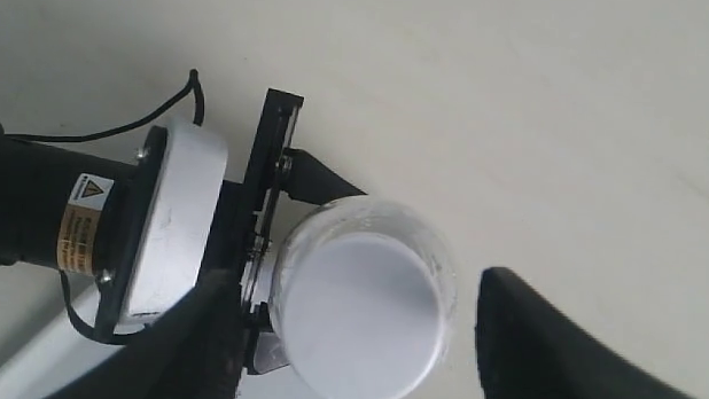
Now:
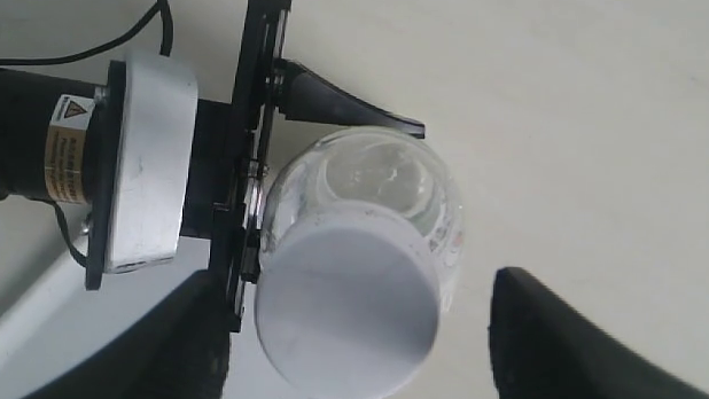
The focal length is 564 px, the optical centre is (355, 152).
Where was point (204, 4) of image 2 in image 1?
[220, 78]
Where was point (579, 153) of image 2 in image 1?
[569, 244]
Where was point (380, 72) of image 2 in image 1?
[382, 154]
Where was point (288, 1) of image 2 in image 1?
[301, 99]
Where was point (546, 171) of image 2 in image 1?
[536, 260]
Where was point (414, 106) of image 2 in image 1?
[413, 188]
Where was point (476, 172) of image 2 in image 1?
[469, 256]
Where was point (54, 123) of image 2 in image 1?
[72, 201]
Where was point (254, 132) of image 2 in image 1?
[257, 214]
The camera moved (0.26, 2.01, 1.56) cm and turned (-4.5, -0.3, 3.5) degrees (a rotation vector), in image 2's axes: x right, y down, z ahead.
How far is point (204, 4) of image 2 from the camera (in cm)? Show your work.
Same point in image 1: (220, 78)
Lens distortion: small
Without the rotation = (220, 78) rotated by (4.5, 0.3, -3.5) degrees = (216, 41)
Parallax in y = 41 - 4 = 37 px
Pixels from centre = 41 - 152 = -111 px
Depth = (focal length × move down - pixels from centre × move ahead) / parallax = (564 × 2.01 - (-111) × 1.56) / 37 = (1133.64 - (-173.16)) / 37 = 1306.8 / 37 = 35.3 cm
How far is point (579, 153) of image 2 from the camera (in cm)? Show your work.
Same point in image 1: (569, 244)
Lens distortion: small
Without the rotation = (569, 244) rotated by (4.5, 0.3, -3.5) degrees = (574, 186)
Parallax in y = 186 - 153 = 33 px
Pixels from centre = 186 - 152 = 34 px
Depth = (focal length × move down - pixels from centre × move ahead) / parallax = (564 × 2.01 - 34 × 1.56) / 33 = (1133.64 - 53.04) / 33 = 1080.6 / 33 = 32.7 cm
